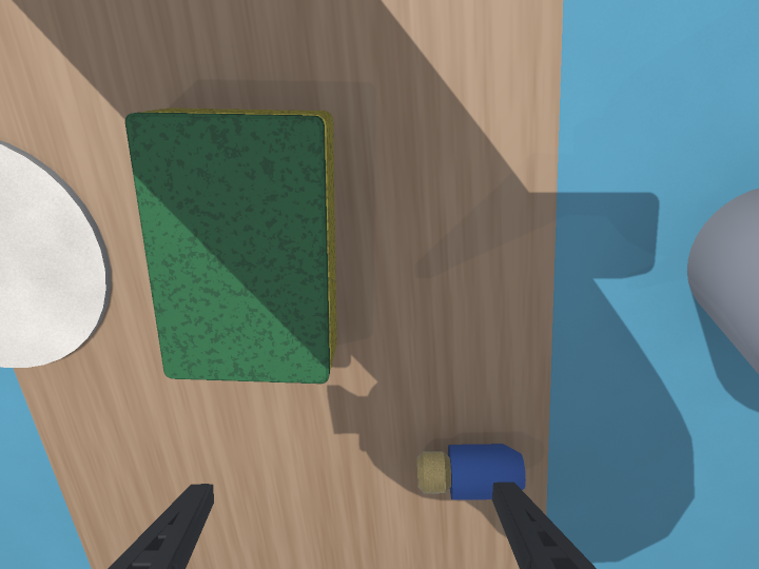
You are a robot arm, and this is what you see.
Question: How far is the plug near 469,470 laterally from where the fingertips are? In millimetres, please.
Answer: right 46

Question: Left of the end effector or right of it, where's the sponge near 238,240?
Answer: left

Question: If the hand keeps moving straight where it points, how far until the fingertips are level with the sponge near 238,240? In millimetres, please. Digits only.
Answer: 62

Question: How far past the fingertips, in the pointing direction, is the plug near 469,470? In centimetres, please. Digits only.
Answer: 8.1

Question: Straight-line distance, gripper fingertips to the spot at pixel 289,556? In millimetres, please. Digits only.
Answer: 168

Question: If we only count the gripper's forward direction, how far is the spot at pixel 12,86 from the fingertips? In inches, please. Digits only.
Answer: 3.5

